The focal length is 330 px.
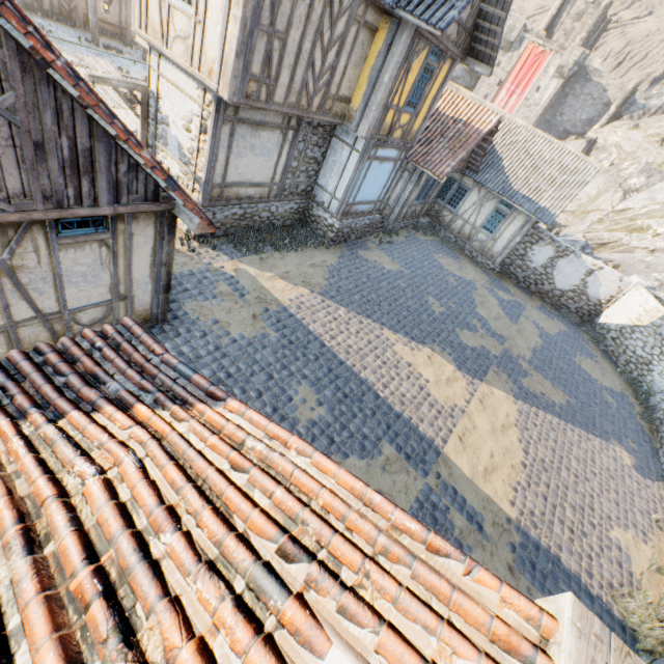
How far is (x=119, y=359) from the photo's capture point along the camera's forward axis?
2.96 m

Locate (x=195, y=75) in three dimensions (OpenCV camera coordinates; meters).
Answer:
(-3.23, -6.07, 7.85)

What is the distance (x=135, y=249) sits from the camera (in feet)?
19.1

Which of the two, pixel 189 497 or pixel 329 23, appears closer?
pixel 189 497

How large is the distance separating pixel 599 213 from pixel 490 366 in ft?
106

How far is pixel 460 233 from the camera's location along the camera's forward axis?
19.4 meters

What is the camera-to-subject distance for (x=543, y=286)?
61.5ft

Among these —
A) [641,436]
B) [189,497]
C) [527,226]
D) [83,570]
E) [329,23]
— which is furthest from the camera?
[527,226]

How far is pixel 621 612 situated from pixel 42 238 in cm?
1270

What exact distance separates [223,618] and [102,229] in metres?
5.60

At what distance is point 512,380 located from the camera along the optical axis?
11.7 meters

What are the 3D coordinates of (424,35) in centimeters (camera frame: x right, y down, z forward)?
(266, -850, 952)

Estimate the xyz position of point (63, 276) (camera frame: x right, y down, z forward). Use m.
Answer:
(-4.22, -0.87, 5.22)

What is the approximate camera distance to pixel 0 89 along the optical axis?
128 inches

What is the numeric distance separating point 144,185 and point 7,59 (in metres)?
1.86

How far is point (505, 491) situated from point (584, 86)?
173ft

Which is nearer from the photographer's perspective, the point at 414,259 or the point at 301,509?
the point at 301,509

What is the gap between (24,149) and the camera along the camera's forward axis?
3.66 metres

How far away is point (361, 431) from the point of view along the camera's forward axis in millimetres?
7645

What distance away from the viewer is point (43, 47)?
2.80 m

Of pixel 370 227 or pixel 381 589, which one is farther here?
pixel 370 227

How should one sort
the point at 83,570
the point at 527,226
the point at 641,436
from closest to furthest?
the point at 83,570
the point at 641,436
the point at 527,226

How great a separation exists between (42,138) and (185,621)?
487 cm
